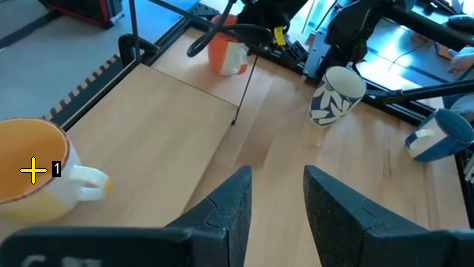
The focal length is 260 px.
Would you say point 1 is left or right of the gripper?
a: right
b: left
b
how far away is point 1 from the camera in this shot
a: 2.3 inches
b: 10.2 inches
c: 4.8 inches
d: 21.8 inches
b
